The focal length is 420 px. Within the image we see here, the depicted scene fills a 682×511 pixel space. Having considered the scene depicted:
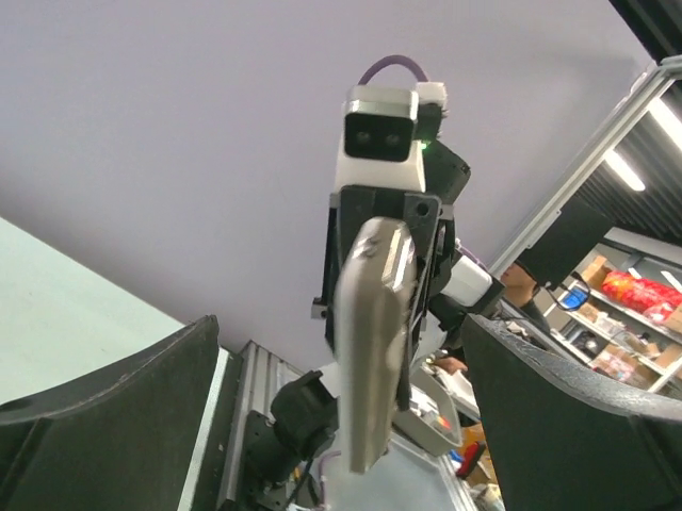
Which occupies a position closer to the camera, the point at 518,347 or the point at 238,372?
the point at 518,347

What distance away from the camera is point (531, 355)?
0.099m

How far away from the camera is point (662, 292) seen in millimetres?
3706

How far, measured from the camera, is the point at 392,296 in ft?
0.480

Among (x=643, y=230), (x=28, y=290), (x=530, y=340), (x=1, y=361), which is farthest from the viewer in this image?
(x=643, y=230)

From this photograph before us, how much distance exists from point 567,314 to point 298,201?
4054mm

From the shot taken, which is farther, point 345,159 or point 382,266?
point 345,159

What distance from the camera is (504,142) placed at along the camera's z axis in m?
0.775

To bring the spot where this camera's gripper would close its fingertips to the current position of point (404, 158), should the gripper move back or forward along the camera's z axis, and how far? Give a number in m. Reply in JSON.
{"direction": "forward", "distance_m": 0.118}

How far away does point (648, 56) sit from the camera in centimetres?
76.5

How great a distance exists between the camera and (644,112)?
0.783 meters

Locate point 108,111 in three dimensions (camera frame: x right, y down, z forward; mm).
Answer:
(-383, -239, 668)

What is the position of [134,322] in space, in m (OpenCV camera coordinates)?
(-0.328, 0.099, 0.645)

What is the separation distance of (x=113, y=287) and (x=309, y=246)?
0.340m

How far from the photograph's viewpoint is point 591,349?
381.9 centimetres

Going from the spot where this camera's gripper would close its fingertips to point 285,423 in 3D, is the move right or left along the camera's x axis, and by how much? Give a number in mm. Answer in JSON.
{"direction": "left", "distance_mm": 72}

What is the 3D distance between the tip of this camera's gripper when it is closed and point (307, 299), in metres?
0.680

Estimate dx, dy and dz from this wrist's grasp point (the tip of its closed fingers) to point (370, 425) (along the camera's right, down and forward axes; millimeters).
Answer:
(13, 53, 27)

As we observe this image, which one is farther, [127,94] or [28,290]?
[127,94]

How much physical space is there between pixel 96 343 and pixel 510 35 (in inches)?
31.96

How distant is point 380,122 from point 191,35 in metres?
0.547

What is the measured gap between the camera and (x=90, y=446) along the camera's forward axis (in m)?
0.071

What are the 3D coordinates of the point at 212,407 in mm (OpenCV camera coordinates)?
(-195, 220, 612)

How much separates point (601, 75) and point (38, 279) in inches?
39.18

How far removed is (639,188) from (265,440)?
4.253 m

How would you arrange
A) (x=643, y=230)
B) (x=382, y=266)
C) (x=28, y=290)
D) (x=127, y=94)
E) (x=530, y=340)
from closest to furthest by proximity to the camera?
(x=382, y=266)
(x=28, y=290)
(x=127, y=94)
(x=530, y=340)
(x=643, y=230)

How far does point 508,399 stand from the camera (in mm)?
103
